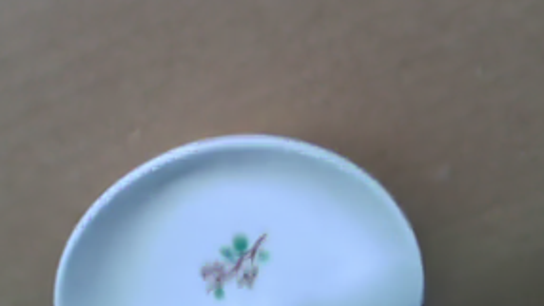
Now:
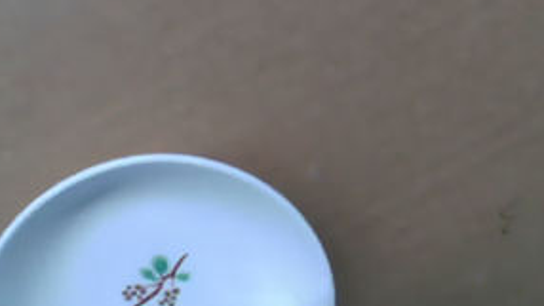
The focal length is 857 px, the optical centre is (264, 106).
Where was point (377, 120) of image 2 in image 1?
[518, 125]
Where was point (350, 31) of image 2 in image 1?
[506, 32]
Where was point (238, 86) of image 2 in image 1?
[380, 81]
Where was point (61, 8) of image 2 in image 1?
out of view
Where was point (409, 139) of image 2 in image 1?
out of view
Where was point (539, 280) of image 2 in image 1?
out of view
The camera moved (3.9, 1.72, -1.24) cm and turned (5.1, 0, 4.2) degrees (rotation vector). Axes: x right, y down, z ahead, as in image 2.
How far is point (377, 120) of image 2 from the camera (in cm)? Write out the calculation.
Match in image 1: (518, 125)
Lens distortion: small
Without the rotation = (518, 125) rotated by (-5.1, 0, -4.2) degrees = (523, 183)
Parallax in x = 523 - 377 = 146 px
Pixels from centre = 523 - 264 = 259 px
Depth = (focal length * move right - pixels from centre * move ahead) / parallax = (857 * 3.9 - 259 * (-1.24)) / 146 = (3342.3 - (-321.16)) / 146 = 3663.46 / 146 = 25.1 cm
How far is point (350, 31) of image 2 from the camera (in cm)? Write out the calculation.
Match in image 1: (506, 32)
Lens distortion: small
Without the rotation = (506, 32) rotated by (-5.1, 0, -4.2) degrees = (502, 91)
Parallax in x = 502 - 350 = 152 px
Pixels from centre = 502 - 264 = 238 px
Depth = (focal length * move right - pixels from centre * move ahead) / parallax = (857 * 3.9 - 238 * (-1.24)) / 152 = (3342.3 - (-295.12)) / 152 = 3637.42 / 152 = 23.9 cm
